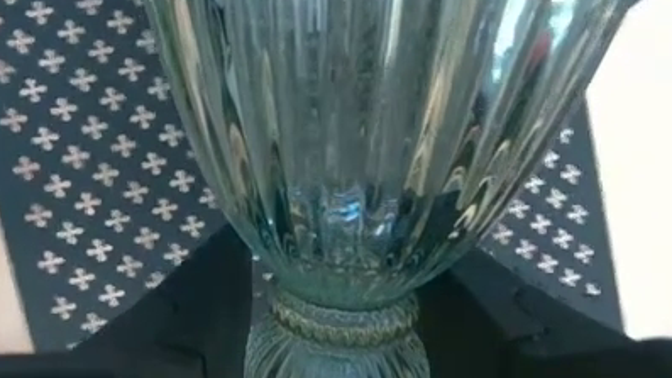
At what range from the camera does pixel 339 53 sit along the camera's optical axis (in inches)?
2.46

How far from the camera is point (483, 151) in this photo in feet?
0.234

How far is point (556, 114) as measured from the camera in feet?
0.237

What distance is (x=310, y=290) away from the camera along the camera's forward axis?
0.272 feet

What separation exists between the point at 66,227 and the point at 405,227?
0.469 feet

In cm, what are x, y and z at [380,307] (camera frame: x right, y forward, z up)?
(0.6, 8.5, -1.8)

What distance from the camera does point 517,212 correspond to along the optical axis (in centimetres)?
22.4

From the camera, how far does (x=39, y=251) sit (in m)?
0.176

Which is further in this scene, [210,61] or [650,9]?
[650,9]

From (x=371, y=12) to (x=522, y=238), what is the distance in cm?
18.2

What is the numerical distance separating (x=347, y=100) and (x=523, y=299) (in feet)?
0.118

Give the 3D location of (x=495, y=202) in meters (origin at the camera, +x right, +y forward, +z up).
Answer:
(0.021, 0.078, -0.002)

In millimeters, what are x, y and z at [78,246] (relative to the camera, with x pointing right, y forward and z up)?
(-87, 179, -20)

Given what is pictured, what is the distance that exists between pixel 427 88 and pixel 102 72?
14.3cm

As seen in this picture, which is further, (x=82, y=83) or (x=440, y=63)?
(x=82, y=83)

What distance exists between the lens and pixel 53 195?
0.175 m

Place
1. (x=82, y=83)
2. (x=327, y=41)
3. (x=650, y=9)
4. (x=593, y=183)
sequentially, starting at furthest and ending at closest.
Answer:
1. (x=650, y=9)
2. (x=593, y=183)
3. (x=82, y=83)
4. (x=327, y=41)

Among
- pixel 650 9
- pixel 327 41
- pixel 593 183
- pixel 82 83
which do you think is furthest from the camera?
pixel 650 9

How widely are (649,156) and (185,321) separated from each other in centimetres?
41.4

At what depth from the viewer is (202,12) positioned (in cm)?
6.5

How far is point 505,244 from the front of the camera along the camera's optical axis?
0.735 feet

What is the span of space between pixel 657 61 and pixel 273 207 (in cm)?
40.5

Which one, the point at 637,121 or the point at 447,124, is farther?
the point at 637,121
